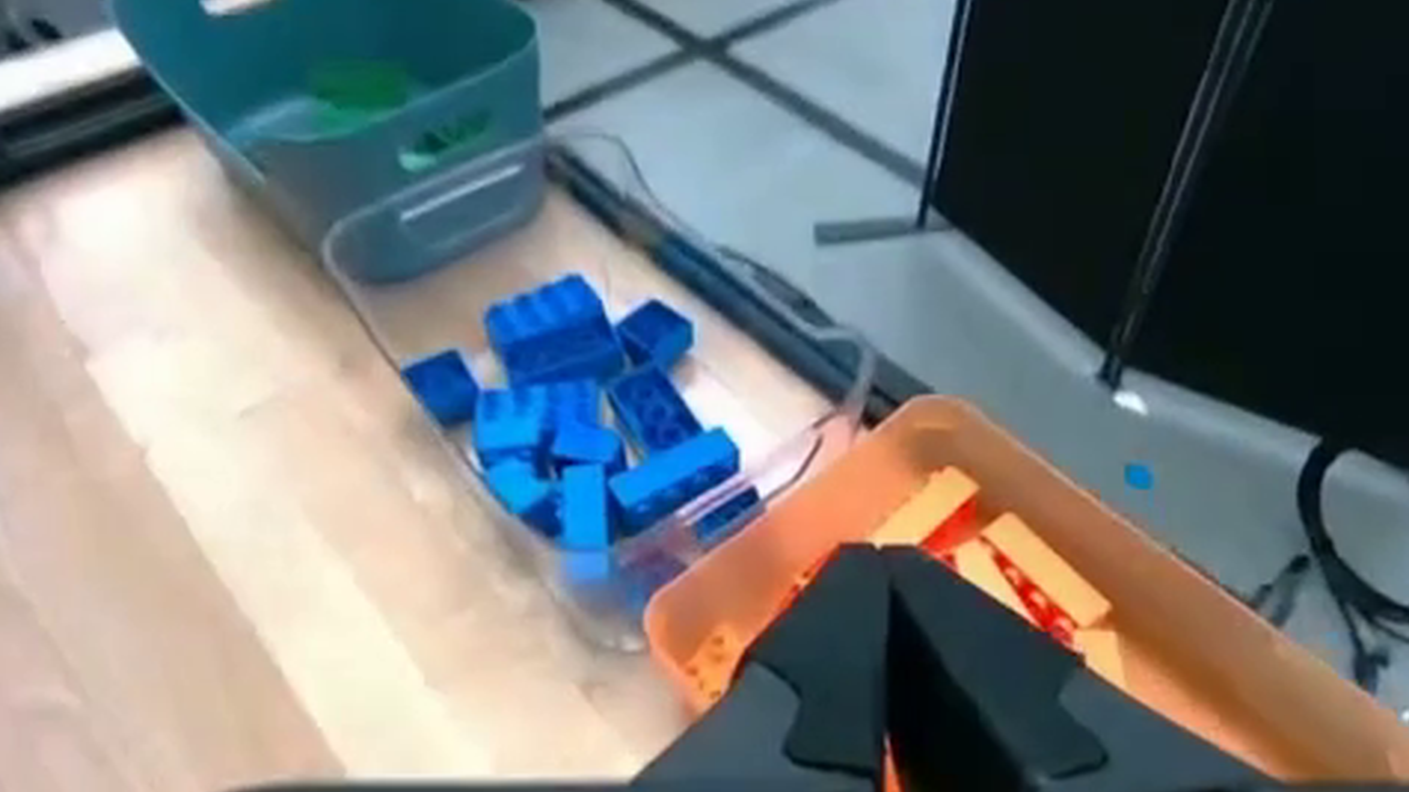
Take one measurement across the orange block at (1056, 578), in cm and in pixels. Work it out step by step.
Physical span ≈ 6.4 cm
Endpoints: (994, 520), (1100, 620)
Apparent span = sqrt((1100 - 994)^2 + (620 - 520)^2) = 146 px
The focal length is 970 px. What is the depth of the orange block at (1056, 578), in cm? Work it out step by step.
Depth = focal length * physical span / apparent span = 970 * 6.4 / 146 = 42.5 cm
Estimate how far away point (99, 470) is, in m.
0.501
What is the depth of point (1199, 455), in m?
1.600
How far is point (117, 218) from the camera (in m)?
0.638
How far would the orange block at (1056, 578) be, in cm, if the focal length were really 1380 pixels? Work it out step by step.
Depth = focal length * physical span / apparent span = 1380 * 6.4 / 146 = 60.5 cm
